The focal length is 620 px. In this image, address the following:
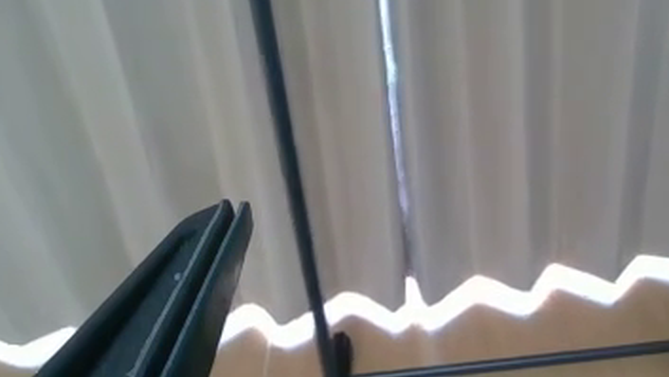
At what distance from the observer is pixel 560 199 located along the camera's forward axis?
1059 millimetres

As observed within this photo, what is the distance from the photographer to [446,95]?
987 mm

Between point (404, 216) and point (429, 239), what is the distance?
0.06 meters

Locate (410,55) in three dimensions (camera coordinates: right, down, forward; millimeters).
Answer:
(117, -201, 952)

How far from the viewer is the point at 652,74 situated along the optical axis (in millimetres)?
947

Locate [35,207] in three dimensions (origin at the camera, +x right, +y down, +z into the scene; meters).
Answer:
(-0.497, 0.035, 1.120)

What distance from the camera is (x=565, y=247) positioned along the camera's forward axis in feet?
3.62

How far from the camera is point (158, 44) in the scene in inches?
38.52

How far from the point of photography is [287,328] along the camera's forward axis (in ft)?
3.88

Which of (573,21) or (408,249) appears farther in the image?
(408,249)

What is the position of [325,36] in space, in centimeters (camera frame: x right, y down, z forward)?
(-1.0, -22.7, 96.2)

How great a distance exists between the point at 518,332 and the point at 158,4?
792mm

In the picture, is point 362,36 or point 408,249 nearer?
point 362,36

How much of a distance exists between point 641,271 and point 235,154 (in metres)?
0.78

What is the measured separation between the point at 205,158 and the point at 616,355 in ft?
2.52

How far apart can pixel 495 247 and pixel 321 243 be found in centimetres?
31.8

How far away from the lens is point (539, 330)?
1078 millimetres

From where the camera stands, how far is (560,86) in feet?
3.16

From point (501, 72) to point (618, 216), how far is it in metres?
0.35

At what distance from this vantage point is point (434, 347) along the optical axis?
108.5 cm

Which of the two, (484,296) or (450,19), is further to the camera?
(484,296)
